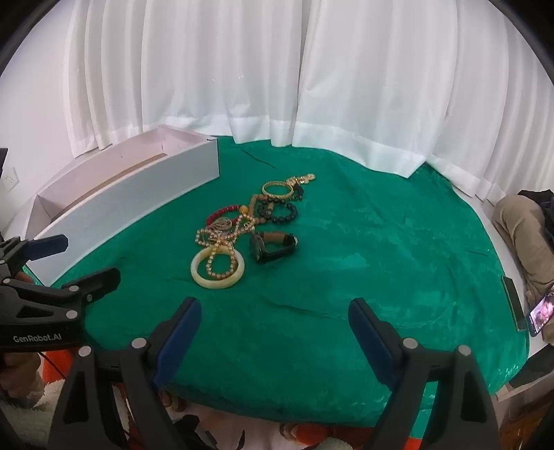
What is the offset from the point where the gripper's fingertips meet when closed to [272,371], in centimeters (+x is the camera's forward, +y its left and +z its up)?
(7.2, 0.2, -11.0)

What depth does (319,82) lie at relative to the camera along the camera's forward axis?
0.500m

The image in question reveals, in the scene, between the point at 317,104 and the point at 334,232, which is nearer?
the point at 334,232

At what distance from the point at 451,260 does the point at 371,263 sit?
20.9 cm

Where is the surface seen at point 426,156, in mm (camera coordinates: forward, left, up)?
(521, -498, 265)

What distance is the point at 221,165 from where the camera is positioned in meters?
0.542

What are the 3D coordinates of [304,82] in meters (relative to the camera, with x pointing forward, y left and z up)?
(0.507, -0.092, 0.464)

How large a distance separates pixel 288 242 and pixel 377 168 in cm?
45.1

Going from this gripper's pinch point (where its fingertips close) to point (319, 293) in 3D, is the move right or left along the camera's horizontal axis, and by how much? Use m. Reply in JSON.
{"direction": "right", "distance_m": 0.061}

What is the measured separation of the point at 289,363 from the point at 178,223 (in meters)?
0.303

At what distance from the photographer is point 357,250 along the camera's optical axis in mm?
337

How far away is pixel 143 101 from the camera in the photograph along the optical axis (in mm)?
590

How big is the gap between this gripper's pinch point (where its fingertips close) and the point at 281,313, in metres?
0.138

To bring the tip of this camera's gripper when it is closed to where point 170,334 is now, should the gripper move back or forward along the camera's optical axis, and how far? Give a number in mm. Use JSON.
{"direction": "back", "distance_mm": 56}

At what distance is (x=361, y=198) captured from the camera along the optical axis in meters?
0.437

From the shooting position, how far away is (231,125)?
633 millimetres

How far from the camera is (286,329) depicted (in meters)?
0.239

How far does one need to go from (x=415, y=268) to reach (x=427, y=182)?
1.503ft

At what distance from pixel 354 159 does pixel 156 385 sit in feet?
2.328

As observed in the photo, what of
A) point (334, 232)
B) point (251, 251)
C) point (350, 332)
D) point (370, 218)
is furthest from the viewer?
point (370, 218)

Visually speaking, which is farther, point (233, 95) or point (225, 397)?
point (233, 95)

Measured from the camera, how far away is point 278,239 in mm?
337

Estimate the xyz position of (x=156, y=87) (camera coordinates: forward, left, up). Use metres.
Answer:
(0.575, 0.452, 0.582)

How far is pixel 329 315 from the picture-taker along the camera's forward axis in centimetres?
25.4

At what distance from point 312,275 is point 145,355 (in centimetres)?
26.1

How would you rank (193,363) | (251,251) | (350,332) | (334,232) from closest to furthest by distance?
(193,363) → (350,332) → (251,251) → (334,232)
